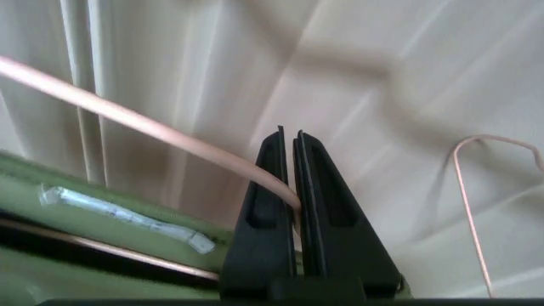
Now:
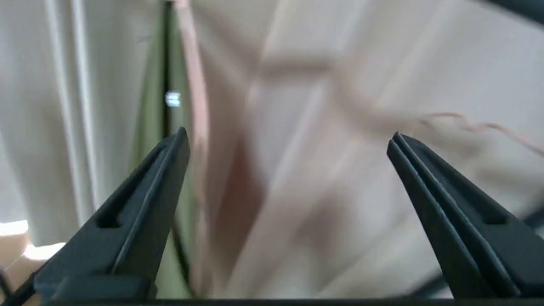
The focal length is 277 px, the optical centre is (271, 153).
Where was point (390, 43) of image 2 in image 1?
[466, 53]
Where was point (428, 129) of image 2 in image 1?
[484, 150]
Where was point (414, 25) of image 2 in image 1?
[504, 33]
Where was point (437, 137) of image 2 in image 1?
[492, 159]
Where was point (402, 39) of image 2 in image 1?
[483, 49]
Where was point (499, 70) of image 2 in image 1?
out of view
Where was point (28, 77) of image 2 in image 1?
[33, 46]
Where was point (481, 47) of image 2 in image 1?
out of view
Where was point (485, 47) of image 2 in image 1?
out of view
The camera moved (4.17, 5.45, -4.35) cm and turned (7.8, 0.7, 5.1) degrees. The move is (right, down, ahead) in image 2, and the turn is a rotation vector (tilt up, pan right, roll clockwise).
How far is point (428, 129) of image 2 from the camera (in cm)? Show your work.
In image 1: (484, 150)
Lens distortion: small
Without the rotation = (484, 150) rotated by (-7.8, -0.7, -5.1) degrees = (480, 169)
Disparity in x = 480 - 428 = 52 px
Pixels from centre = 480 - 271 = 209 px
Depth = (focal length × move right - pixels from centre × move ahead) / disparity = (277 × 4.17 - 209 × (-4.35)) / 52 = (1155.09 - (-909.15)) / 52 = 2064.24 / 52 = 39.7 cm
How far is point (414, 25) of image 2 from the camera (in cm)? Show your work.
In image 1: (504, 33)
Lens distortion: small
Without the rotation = (504, 33) rotated by (-7.8, -0.7, -5.1) degrees = (477, 58)
Disparity in x = 477 - 414 = 63 px
Pixels from centre = 477 - 271 = 206 px
Depth = (focal length × move right - pixels from centre × move ahead) / disparity = (277 × 4.17 - 206 × (-4.35)) / 63 = (1155.09 - (-896.1)) / 63 = 2051.19 / 63 = 32.6 cm
